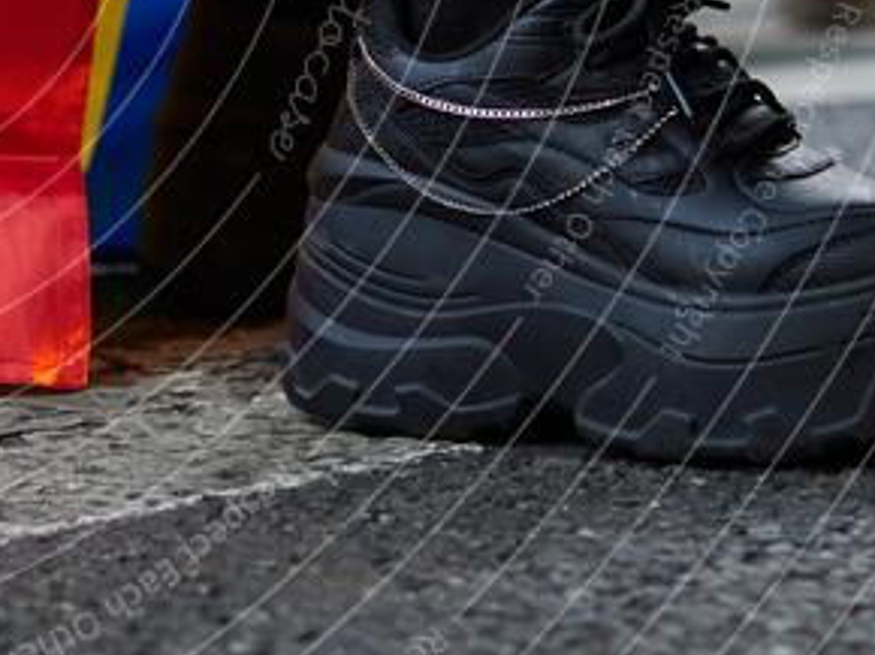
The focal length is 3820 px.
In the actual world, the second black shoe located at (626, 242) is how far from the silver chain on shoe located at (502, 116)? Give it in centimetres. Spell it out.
seven centimetres
